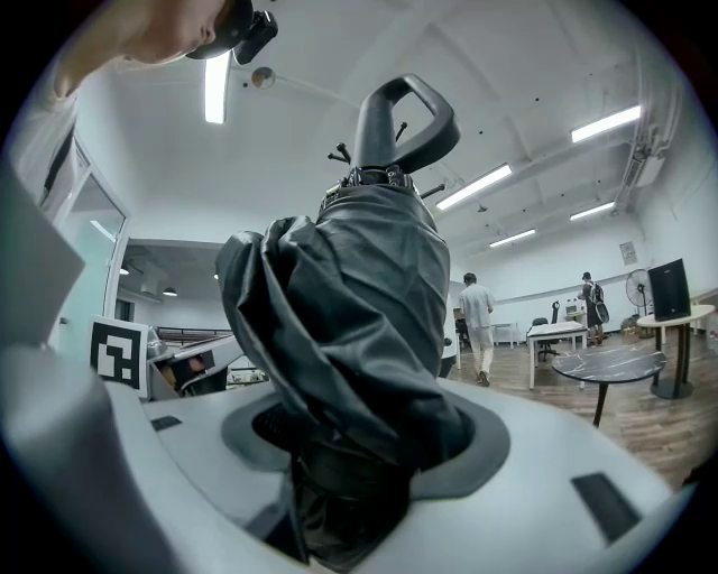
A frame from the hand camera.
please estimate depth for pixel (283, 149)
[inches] The camera is 82.6 inches from pixel (283, 149).
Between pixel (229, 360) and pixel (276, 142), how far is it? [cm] 306.6 centimeters
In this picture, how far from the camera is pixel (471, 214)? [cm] 361.1 centimeters.
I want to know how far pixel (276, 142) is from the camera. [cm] 191.7 centimeters from the camera.
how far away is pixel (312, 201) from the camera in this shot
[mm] It's roughly 2808 millimeters from the lens.
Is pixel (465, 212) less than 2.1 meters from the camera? No
